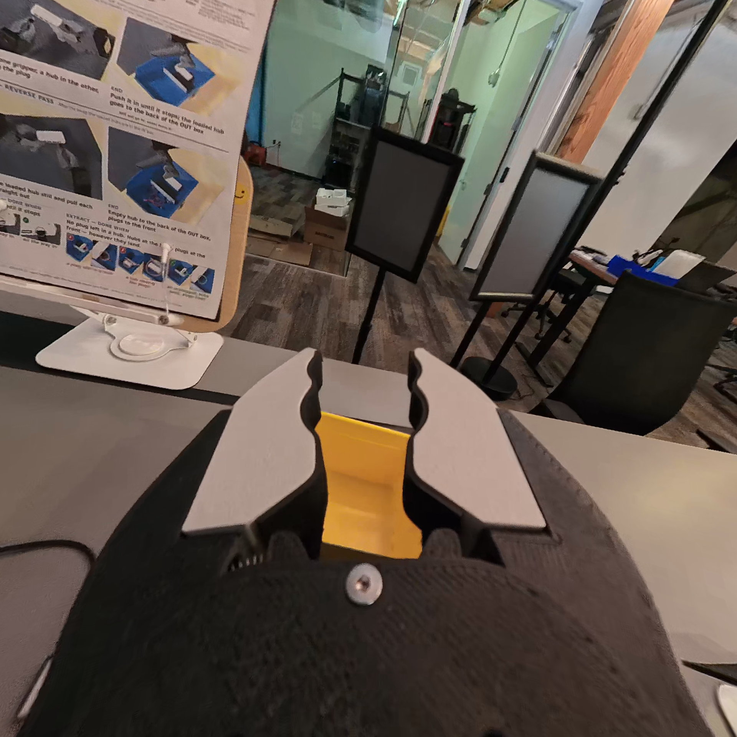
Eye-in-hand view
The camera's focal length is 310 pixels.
1. The surface at x=557, y=399 is how far from the camera? Answer in m.
1.05 meters.
2. What's the depth to the surface at x=508, y=347? Answer in m.
1.89 meters.
3. camera to the surface at x=479, y=514 distance pls
Answer in m.
0.06 meters.
4. I'd like the distance from the camera to the surface at x=453, y=248. Answer in m.
4.32 meters.
